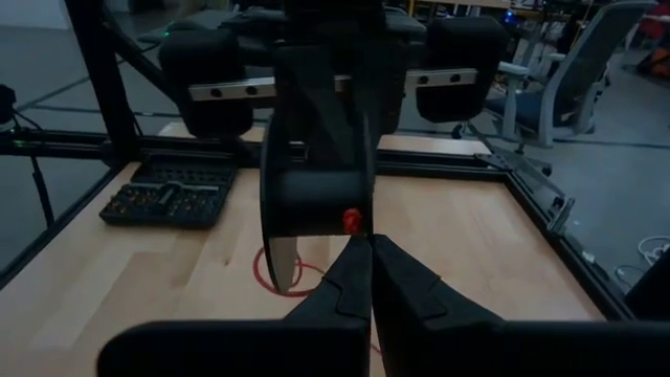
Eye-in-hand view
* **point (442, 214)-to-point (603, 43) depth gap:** 1.0 m
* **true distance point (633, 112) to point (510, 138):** 3.1 m
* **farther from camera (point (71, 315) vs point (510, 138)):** Point (510, 138)
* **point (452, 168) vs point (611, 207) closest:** Point (452, 168)
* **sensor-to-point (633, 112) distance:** 3.8 m
